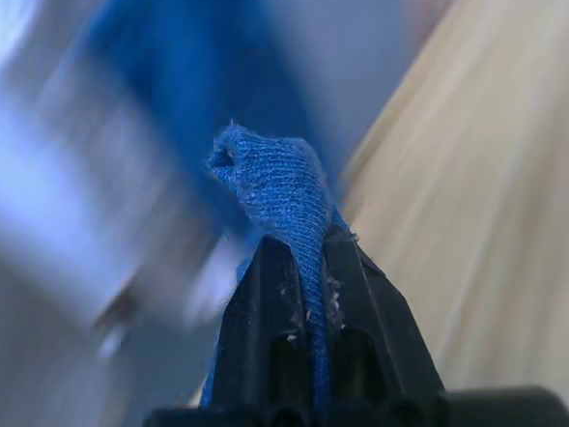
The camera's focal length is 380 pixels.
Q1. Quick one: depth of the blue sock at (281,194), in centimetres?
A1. Roughly 8.0 centimetres

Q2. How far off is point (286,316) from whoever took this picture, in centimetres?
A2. Roughly 6.3 centimetres

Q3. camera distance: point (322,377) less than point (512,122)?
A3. Yes

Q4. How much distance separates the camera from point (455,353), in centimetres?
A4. Roughly 17.4 centimetres

